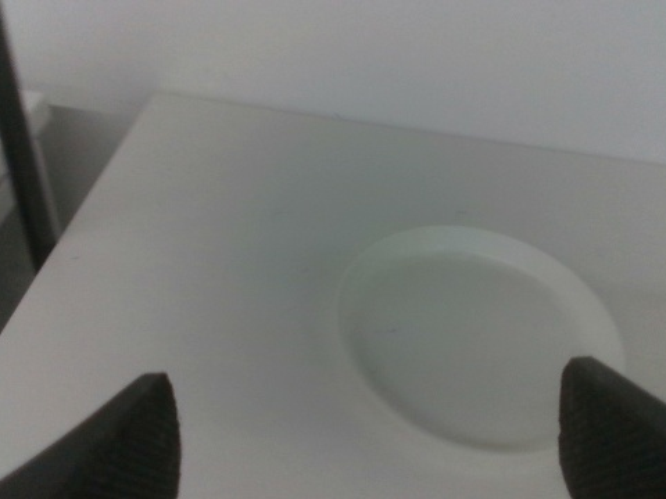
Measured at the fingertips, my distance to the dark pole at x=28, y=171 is thirty-nine centimetres.
